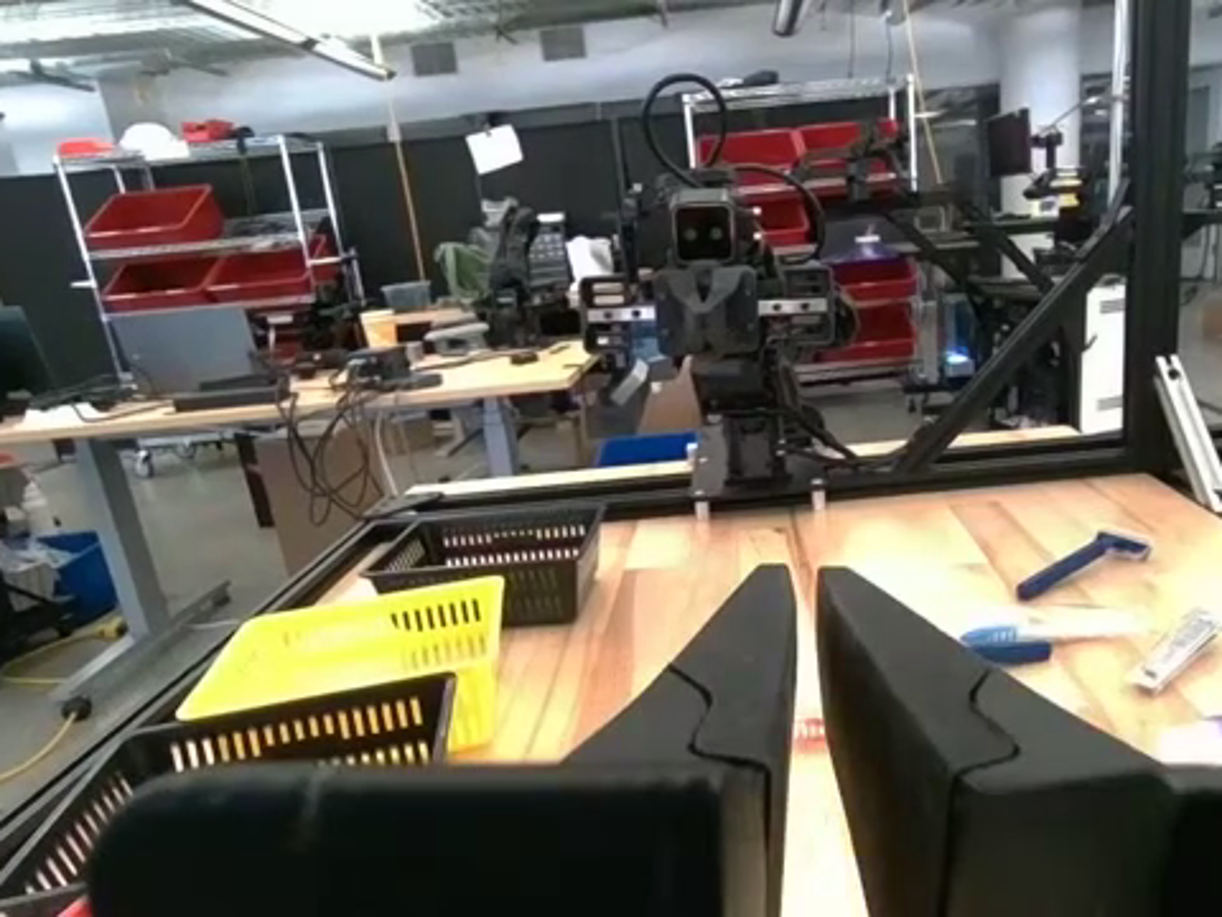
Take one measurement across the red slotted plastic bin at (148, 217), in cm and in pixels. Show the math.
Physical size: about 55.0 cm
Edges: (91, 223), (220, 211)
Size in pixels = sqrt((220 - 91)^2 + (223 - 211)^2) = 130 px
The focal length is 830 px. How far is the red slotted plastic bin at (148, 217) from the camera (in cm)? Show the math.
Depth = focal length * physical size / size in pixels = 830 * 55.0 / 130 = 351.2 cm
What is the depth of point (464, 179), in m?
3.766
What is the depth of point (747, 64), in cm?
388.3
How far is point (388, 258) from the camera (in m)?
3.837
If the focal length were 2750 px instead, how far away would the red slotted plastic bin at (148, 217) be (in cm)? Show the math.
Depth = focal length * physical size / size in pixels = 2750 * 55.0 / 130 = 1163.5 cm
